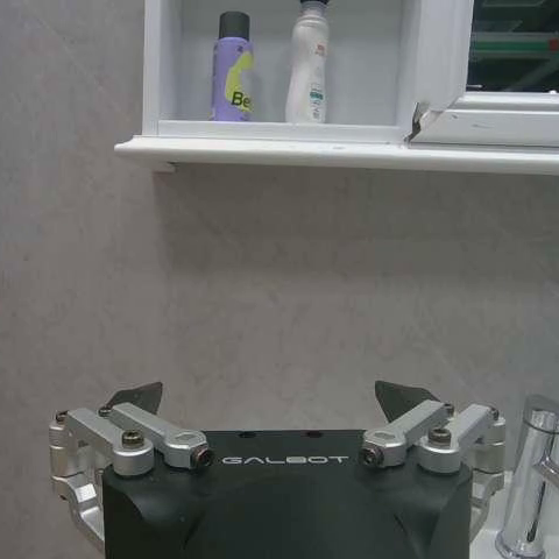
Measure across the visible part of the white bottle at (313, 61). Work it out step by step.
Physical size: about 3.6 cm
Edge pixels: (293, 61), (325, 62)
Apparent size = sqrt((325 - 293)^2 + (62 - 61)^2) = 32 px
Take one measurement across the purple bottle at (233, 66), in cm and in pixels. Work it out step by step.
Physical size: about 4.4 cm
Edge pixels: (214, 66), (253, 67)
Apparent size = sqrt((253 - 214)^2 + (67 - 66)^2) = 39 px
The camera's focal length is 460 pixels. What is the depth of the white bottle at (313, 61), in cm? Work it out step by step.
Depth = focal length * physical size / apparent size = 460 * 3.6 / 32 = 51.8 cm
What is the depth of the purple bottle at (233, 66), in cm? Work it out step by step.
Depth = focal length * physical size / apparent size = 460 * 4.4 / 39 = 51.9 cm
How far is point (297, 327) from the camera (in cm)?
59.9
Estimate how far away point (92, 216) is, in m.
0.609
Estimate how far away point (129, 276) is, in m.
0.613
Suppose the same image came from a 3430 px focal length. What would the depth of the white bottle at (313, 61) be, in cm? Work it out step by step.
Depth = focal length * physical size / apparent size = 3430 * 3.6 / 32 = 385.9 cm
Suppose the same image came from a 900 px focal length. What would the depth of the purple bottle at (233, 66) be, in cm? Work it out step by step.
Depth = focal length * physical size / apparent size = 900 * 4.4 / 39 = 101.5 cm
